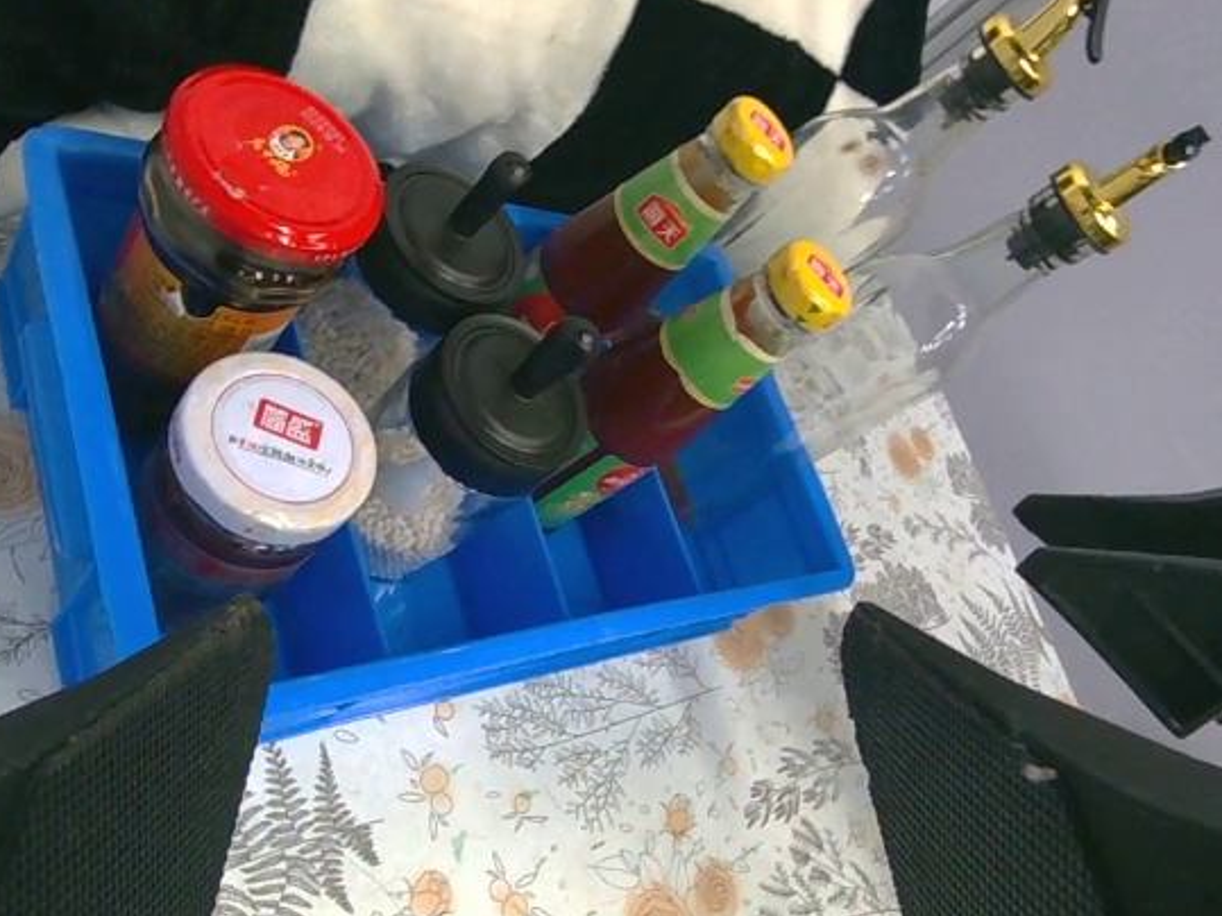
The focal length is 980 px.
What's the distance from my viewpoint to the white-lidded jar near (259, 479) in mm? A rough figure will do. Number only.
281
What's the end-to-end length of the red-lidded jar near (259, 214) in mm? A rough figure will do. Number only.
118
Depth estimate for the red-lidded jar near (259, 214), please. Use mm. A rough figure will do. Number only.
270
